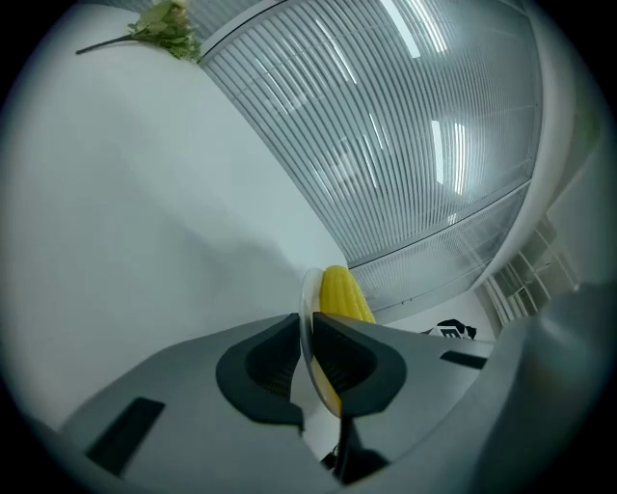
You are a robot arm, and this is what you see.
pixel (294, 265) depth value (millimetres) ... 271
pixel (326, 332) depth value (millimetres) ... 85
pixel (181, 224) depth value (millimetres) ... 109
pixel (284, 222) depth value (millimetres) ... 301
pixel (305, 131) depth value (millimetres) ... 371
pixel (272, 132) depth value (millimetres) ... 365
